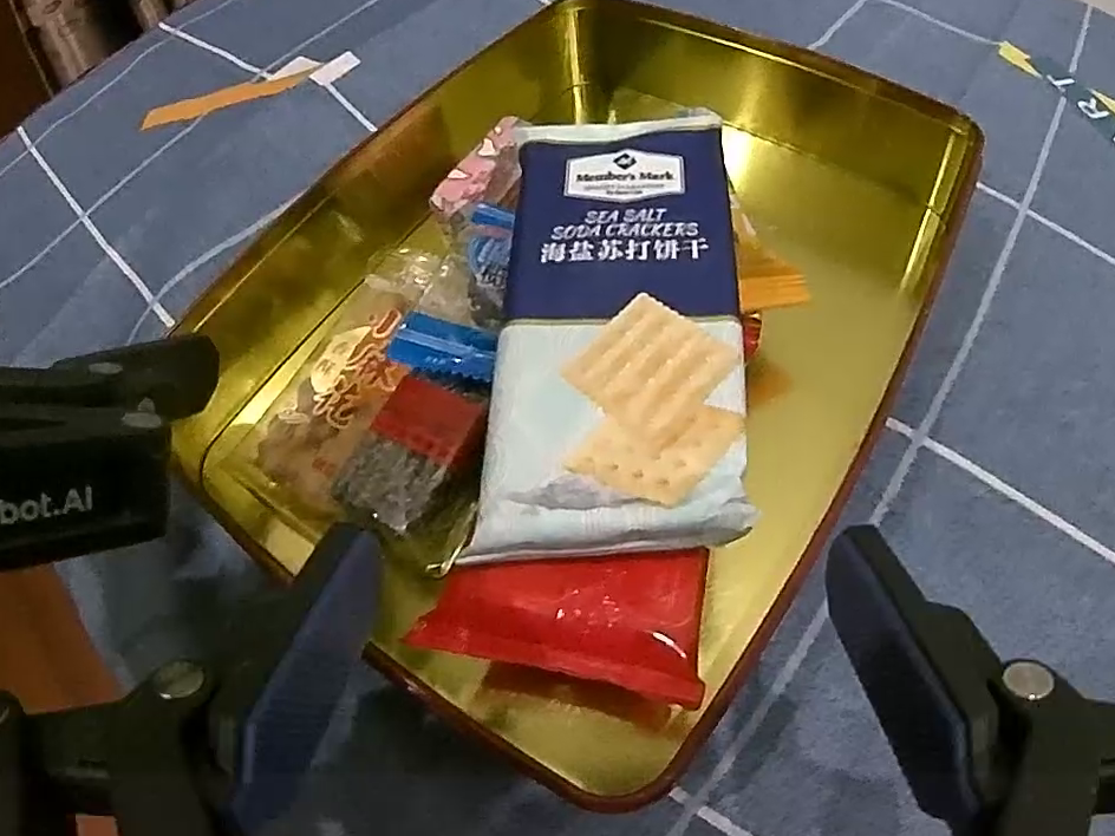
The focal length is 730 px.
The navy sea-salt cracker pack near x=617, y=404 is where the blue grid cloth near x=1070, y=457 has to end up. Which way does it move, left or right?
left
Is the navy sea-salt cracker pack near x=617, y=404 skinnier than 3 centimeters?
No
